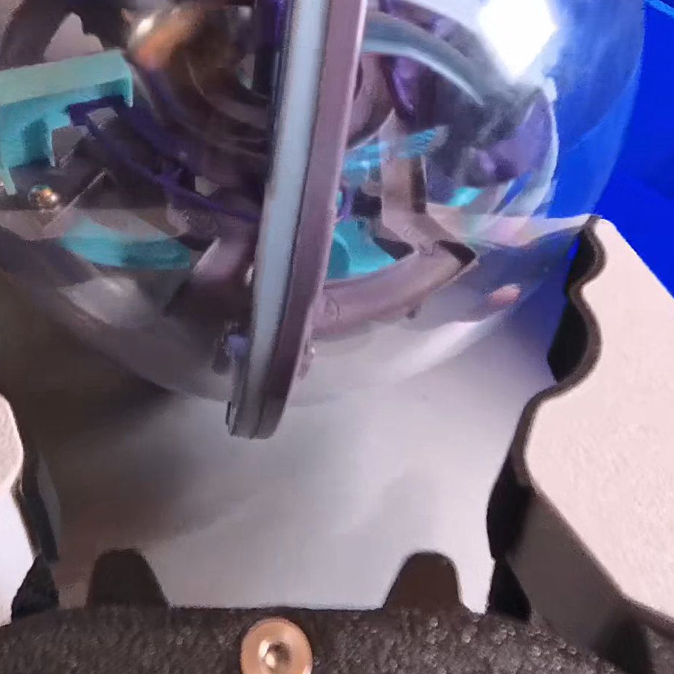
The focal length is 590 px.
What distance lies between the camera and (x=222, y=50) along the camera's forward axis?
0.253 ft

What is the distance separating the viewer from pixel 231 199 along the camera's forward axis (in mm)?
85

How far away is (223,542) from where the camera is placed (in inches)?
6.69

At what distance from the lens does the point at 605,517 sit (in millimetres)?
72

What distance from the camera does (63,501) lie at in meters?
0.164

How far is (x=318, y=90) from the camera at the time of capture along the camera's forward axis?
0.069 meters

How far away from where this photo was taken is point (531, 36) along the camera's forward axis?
85mm

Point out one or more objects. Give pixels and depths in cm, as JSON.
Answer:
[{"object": "maze ball", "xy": [261, 9], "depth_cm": 7.5}, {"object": "small steel ball", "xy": [40, 196], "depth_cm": 8.9}, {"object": "white table", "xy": [261, 492], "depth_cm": 17.8}]

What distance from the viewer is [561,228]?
0.109 metres
